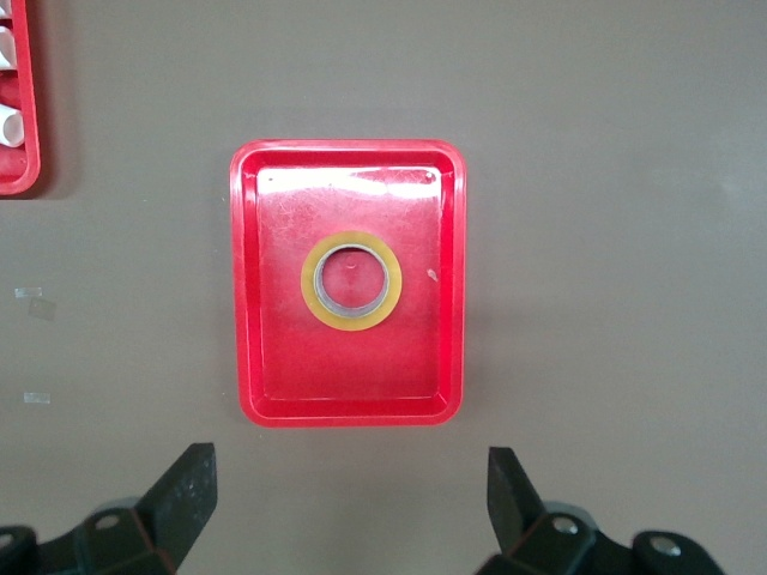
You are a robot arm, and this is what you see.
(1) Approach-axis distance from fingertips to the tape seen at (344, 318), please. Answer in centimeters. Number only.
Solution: 35.1
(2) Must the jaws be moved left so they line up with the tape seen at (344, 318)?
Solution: Yes.
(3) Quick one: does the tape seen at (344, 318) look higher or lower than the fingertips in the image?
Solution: Higher.
